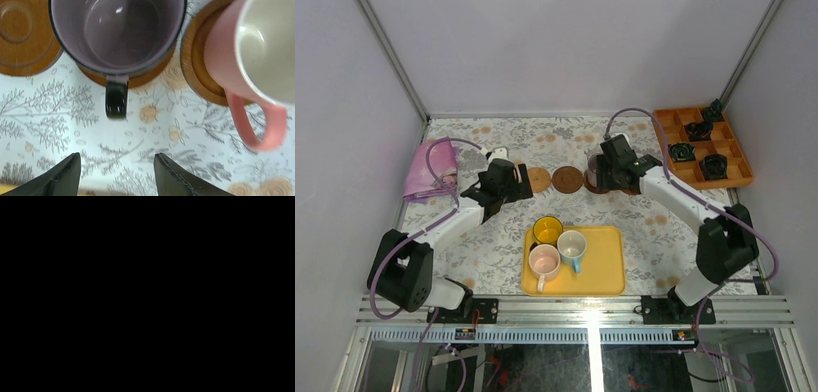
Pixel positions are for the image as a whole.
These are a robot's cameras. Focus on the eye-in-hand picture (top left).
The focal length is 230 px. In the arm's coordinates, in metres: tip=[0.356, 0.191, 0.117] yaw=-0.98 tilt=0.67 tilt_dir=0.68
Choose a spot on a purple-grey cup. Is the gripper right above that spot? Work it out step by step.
Purple-grey cup: pixel (116, 21)
Going straight down, the gripper lands at: (125, 125)
Gap right in the image ≈ -0.009 m
Gap up in the image ≈ 0.107 m
Image right, in the arm's axes = (cos(yaw), sin(yaw)) = (cos(-0.98), sin(-0.98)) = (0.557, -0.830)
Image up, in the arm's axes = (-sin(yaw), cos(yaw)) = (0.830, 0.557)
Move = gap right × image right + gap up × image up = -0.009 × (0.557, -0.830) + 0.107 × (0.830, 0.557) = (0.084, 0.067) m
New position = tip + move = (0.356, 0.191) + (0.084, 0.067) = (0.440, 0.258) m
Distance to move = √(0.084² + 0.067²) = 0.107 m
Lined up (within 0.02 m)? 0.107 ≥ 0.02, so no
